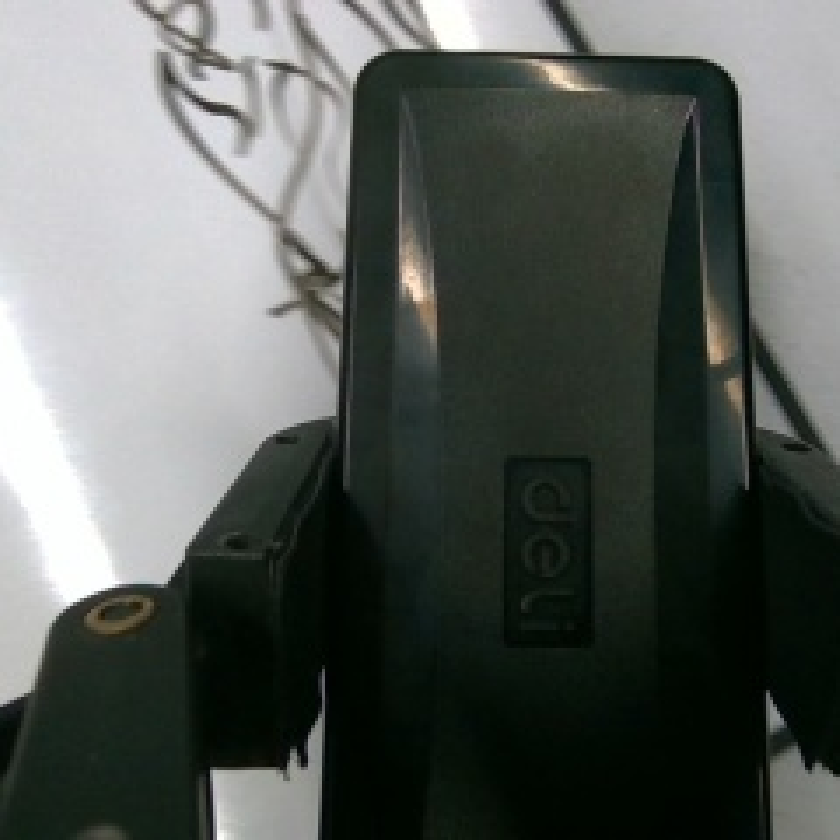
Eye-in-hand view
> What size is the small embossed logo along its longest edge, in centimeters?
1.8 cm end to end.
